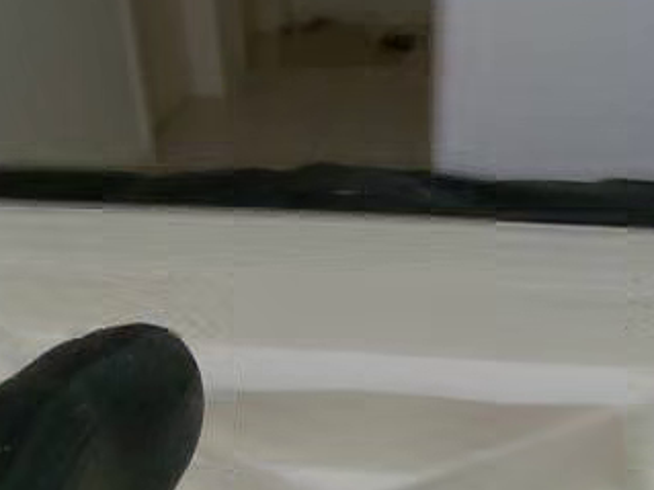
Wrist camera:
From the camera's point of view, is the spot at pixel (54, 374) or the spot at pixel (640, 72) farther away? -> the spot at pixel (640, 72)
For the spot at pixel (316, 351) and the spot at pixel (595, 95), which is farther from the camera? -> the spot at pixel (595, 95)
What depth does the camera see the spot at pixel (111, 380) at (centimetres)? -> 8.1 centimetres
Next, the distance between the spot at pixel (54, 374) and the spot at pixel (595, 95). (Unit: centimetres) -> 38.2 centimetres
